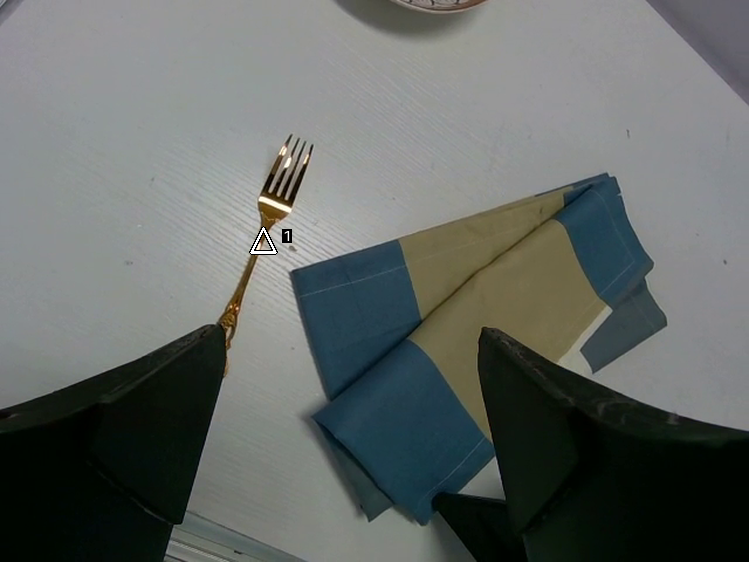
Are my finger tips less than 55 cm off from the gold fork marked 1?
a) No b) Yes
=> b)
